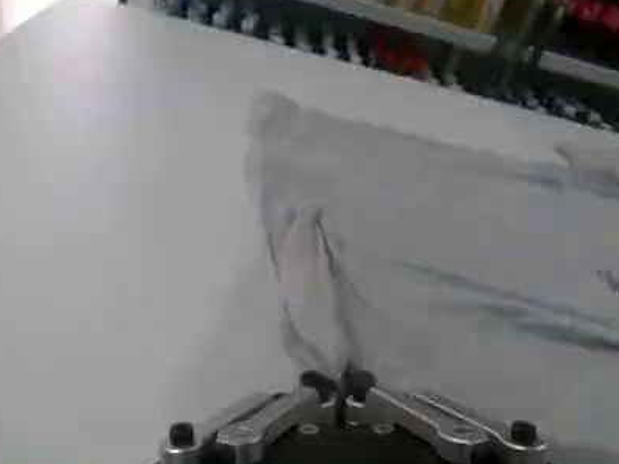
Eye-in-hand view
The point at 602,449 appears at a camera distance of two hundred thirty-nine millimetres.
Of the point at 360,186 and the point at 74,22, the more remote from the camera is the point at 74,22.
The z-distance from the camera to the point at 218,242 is three hundred one millimetres.
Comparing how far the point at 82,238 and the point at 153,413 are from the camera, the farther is the point at 82,238.
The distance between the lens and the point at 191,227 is three hundred five millimetres.
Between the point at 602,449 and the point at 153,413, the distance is two hundred six millimetres.
